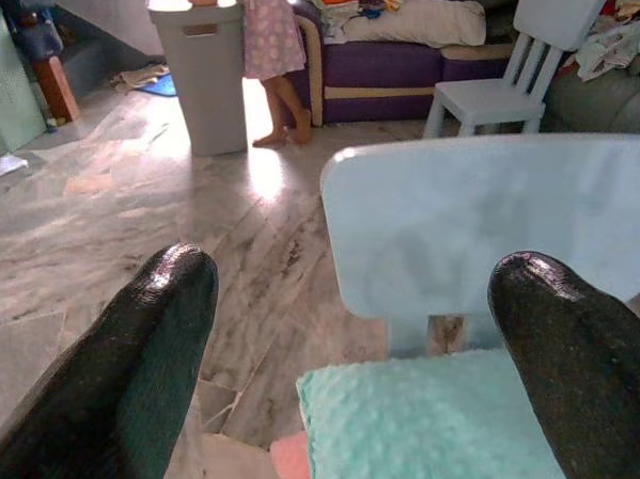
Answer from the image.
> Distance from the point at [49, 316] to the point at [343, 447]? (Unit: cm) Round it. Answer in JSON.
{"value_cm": 110}
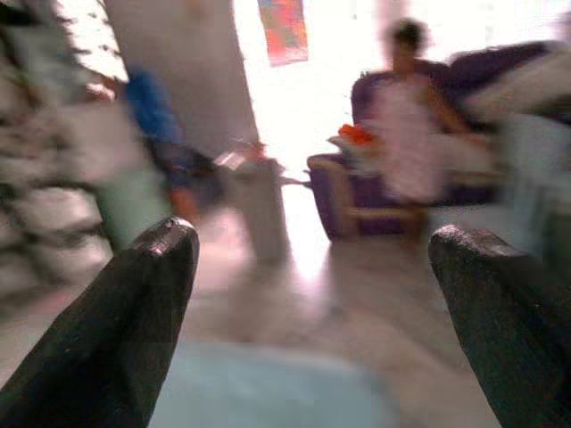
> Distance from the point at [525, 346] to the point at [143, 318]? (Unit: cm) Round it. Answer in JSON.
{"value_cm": 7}
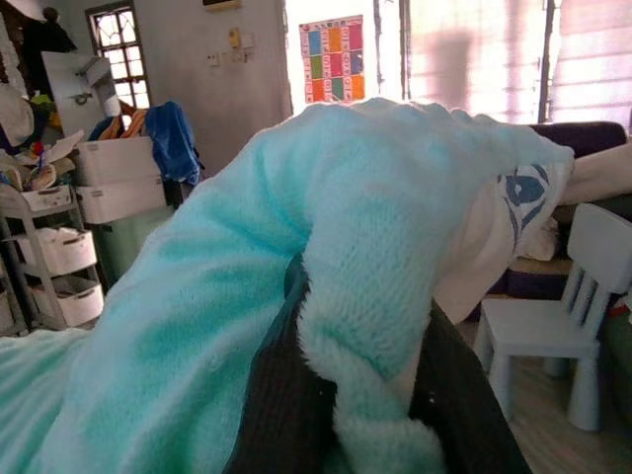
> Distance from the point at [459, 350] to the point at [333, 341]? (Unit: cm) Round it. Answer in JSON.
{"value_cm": 2}
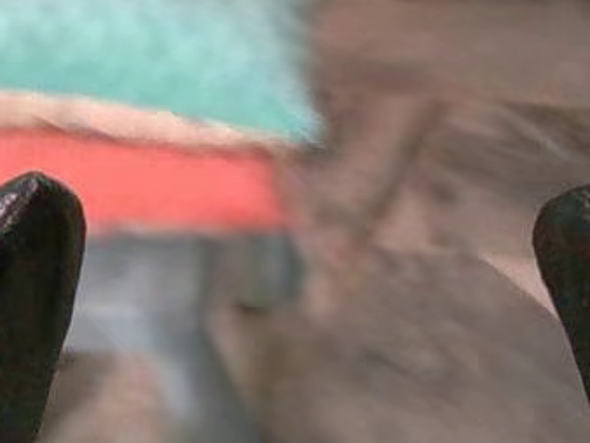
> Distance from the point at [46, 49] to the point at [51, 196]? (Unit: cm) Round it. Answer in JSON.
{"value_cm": 32}
